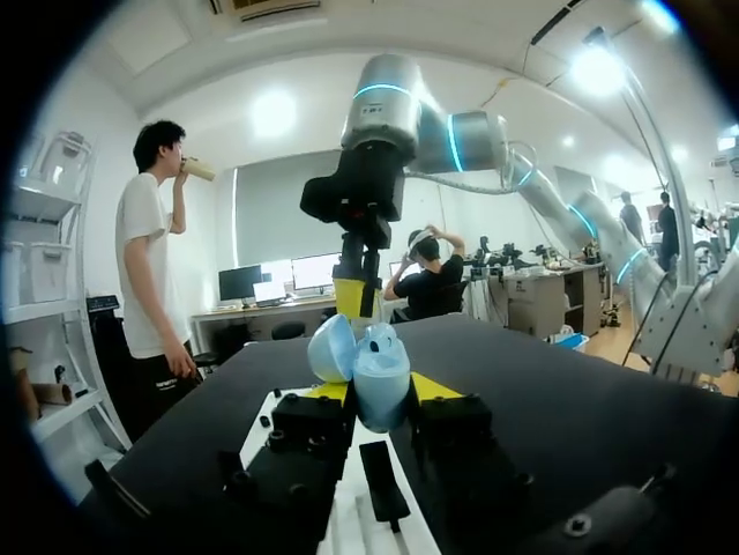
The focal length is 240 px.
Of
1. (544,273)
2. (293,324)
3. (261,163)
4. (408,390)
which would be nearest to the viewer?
(408,390)

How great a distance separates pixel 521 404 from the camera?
0.217 metres

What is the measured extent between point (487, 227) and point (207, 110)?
3353mm

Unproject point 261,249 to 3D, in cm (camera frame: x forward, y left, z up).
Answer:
(257.0, 138.1, 39.3)

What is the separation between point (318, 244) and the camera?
2645 mm

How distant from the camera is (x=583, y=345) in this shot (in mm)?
1051

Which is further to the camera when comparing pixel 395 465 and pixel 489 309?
pixel 489 309

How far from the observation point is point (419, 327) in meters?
0.647

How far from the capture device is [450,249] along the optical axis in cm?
288.5

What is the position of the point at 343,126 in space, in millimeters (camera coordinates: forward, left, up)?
(2177, 392, 1657)

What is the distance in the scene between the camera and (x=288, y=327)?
71.46 inches

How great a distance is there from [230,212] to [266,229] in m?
0.584

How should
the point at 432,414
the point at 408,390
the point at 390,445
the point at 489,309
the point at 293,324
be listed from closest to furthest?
the point at 432,414 < the point at 408,390 < the point at 390,445 < the point at 293,324 < the point at 489,309

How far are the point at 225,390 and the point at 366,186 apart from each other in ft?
1.316

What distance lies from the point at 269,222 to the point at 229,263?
0.702 metres

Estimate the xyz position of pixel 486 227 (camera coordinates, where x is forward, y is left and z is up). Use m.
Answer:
(2.827, -1.349, 0.708)

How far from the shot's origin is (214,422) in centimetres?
22.8

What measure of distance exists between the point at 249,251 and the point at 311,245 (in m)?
0.761

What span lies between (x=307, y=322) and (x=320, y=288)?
1.164ft

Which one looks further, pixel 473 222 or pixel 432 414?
pixel 473 222

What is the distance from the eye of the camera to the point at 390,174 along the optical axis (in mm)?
230

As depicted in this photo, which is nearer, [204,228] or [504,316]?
[504,316]

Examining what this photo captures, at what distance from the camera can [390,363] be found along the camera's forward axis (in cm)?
10.1
